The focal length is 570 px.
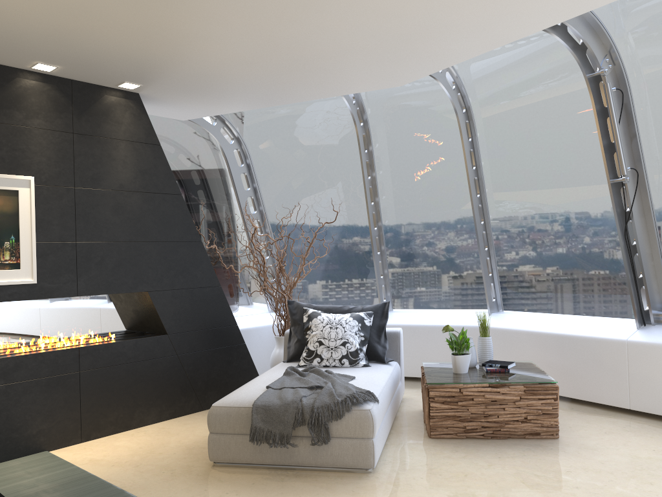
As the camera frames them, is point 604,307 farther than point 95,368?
Yes

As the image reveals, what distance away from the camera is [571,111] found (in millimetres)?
5113

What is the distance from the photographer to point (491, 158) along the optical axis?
5945 millimetres

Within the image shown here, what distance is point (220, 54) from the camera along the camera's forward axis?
13.7 feet

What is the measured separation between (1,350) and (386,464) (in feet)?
10.1

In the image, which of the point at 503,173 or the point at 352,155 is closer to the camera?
the point at 503,173

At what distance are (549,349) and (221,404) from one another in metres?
3.15

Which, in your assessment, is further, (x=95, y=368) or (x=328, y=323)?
(x=328, y=323)

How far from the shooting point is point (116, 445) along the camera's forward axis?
445cm

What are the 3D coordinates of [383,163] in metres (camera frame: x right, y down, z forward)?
(0.59, -0.96, 6.48)

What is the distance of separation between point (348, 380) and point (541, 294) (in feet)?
8.73

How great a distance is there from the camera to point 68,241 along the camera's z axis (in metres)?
4.53

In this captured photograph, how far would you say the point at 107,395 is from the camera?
472cm

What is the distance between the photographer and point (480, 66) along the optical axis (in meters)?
5.40

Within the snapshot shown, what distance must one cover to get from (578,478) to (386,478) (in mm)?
1163

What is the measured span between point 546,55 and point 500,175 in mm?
1328

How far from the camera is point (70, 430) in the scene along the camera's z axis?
4.49 m

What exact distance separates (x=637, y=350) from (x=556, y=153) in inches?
74.3

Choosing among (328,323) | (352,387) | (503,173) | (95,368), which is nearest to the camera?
(352,387)

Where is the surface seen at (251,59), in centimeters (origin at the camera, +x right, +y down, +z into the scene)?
(-60, -141, 430)

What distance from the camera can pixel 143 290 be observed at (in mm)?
4992

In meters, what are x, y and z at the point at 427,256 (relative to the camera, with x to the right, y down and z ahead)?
(1.11, 0.09, 6.61)

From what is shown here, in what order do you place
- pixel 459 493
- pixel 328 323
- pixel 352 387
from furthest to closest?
pixel 328 323, pixel 352 387, pixel 459 493
